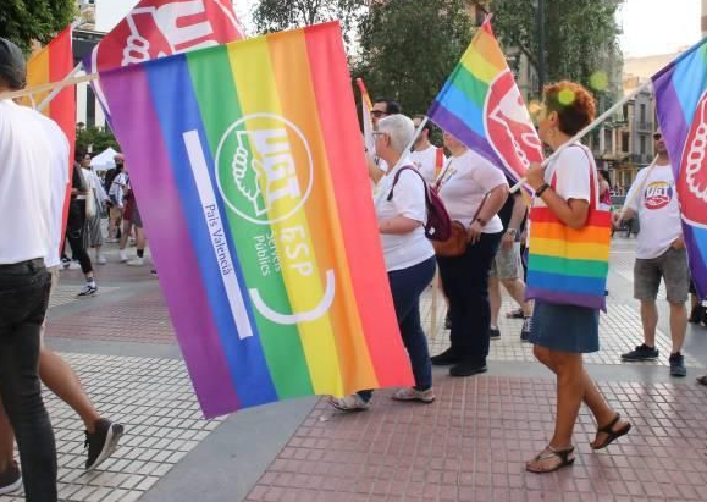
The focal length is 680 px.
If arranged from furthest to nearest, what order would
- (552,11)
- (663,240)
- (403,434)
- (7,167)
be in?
(552,11) > (663,240) > (403,434) > (7,167)

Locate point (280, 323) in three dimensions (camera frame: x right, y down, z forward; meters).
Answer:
(-0.28, 0.28, 2.66)

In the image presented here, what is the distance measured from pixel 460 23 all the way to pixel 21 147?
2321 cm

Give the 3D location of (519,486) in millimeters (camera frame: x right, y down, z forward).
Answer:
(766, 1082, 3191)

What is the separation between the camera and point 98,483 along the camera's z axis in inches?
128

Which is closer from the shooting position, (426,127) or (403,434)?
(403,434)

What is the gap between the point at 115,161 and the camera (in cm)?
1494

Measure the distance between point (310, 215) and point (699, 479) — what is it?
2248 mm

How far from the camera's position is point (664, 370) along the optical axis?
5115 mm

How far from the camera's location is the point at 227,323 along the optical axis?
2.63 metres

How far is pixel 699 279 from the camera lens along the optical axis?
12.2 feet

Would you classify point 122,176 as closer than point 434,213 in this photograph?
No

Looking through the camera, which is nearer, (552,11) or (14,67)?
(14,67)

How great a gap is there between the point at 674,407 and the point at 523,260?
3.91 metres

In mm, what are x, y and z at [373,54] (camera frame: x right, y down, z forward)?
(695, -6972, 23893)

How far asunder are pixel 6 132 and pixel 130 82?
461mm

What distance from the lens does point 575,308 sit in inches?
127

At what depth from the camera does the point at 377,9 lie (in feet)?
78.0

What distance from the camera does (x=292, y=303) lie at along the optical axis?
105 inches

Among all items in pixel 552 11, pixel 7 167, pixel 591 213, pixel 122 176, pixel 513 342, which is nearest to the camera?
pixel 7 167

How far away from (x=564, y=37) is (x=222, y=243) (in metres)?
23.0

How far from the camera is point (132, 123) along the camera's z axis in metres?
2.57

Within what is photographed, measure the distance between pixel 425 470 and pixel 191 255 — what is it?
5.29ft
